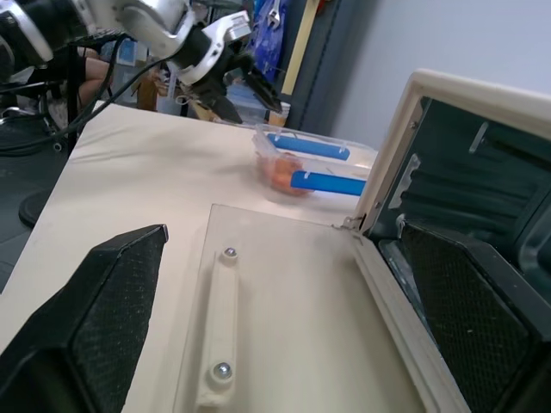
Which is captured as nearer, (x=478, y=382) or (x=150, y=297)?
(x=478, y=382)

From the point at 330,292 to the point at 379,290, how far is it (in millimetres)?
46

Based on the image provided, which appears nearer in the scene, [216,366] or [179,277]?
[216,366]

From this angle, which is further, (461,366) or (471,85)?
(471,85)

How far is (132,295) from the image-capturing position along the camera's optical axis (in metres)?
0.08

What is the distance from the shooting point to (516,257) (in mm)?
362

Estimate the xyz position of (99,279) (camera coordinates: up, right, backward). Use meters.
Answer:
(-0.015, -0.033, -0.065)

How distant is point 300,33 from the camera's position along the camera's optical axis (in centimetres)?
100.1

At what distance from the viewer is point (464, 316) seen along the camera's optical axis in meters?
0.07

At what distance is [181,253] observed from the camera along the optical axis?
0.986ft

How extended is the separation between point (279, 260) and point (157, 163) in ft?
0.77

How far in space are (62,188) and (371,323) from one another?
1.054 feet

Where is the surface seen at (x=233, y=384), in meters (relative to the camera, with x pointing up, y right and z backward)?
(-0.096, -0.020, -0.179)

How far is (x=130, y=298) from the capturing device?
75 mm

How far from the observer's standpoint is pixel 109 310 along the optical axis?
0.214ft

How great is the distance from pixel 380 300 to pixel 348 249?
0.11m

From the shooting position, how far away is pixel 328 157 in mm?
566

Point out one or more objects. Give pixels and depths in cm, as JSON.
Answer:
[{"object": "container", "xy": [310, 168], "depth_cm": 41.9}]
